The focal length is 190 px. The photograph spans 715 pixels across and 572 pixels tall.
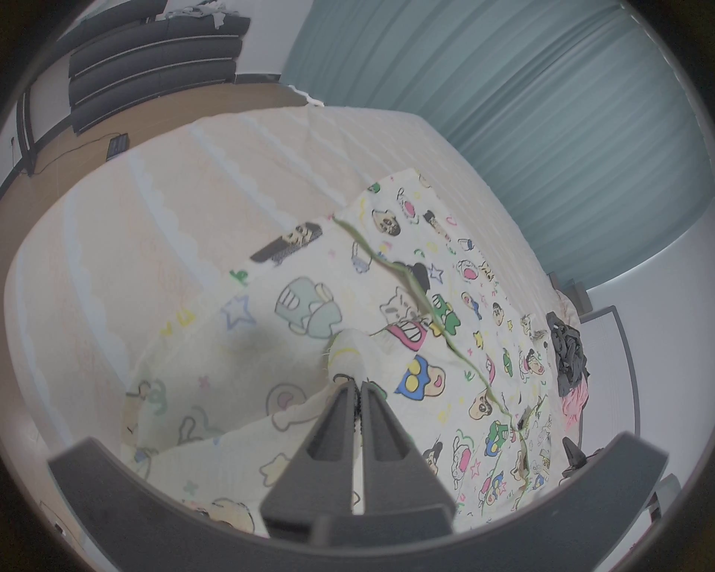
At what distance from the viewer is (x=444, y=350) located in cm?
17.4

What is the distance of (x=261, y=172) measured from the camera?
0.533 feet

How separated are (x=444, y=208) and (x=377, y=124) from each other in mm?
290

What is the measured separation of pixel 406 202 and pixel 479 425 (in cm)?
30.4

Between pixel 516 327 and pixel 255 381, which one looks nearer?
pixel 255 381

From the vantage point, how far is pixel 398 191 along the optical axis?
26.3 centimetres

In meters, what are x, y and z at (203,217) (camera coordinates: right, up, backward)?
(-0.116, 0.052, -0.119)

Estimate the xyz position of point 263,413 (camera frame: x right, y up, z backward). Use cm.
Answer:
(-5.2, -7.2, -8.9)

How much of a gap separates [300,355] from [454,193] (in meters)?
0.49

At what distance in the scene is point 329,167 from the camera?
0.706 feet

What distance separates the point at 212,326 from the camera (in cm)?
9.5

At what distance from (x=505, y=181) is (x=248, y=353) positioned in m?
1.63

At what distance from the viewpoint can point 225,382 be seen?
0.284 ft

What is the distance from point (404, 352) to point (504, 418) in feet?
0.73

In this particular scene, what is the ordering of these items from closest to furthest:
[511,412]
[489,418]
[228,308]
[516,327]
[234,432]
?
[234,432] < [228,308] < [489,418] < [511,412] < [516,327]

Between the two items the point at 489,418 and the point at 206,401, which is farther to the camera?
the point at 489,418

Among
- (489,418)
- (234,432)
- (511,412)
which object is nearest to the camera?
(234,432)

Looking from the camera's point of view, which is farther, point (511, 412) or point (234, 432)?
point (511, 412)

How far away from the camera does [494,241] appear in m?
0.44

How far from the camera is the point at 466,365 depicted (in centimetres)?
18.2

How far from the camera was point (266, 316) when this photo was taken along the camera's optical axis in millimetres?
115

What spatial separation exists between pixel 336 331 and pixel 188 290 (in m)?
0.10

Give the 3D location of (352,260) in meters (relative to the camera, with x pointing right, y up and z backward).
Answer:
(-0.003, 0.022, -0.169)
